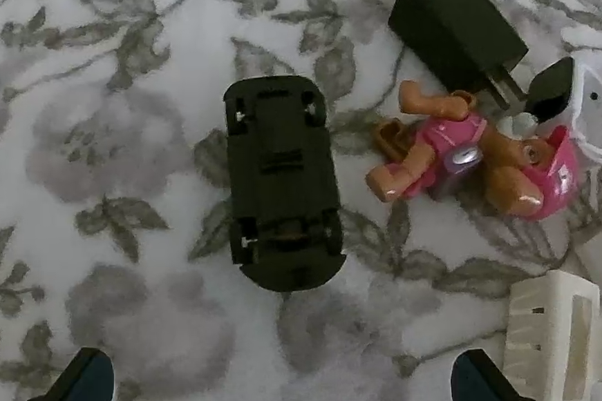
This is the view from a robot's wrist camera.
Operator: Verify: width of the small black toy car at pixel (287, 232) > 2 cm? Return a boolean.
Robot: True
